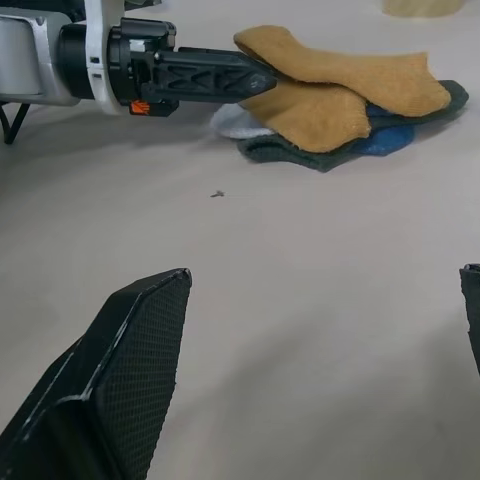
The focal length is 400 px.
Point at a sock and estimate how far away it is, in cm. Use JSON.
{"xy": [232, 122], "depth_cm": 29.7}
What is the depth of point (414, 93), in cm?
26.2
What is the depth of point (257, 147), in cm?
27.7
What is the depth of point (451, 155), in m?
0.259
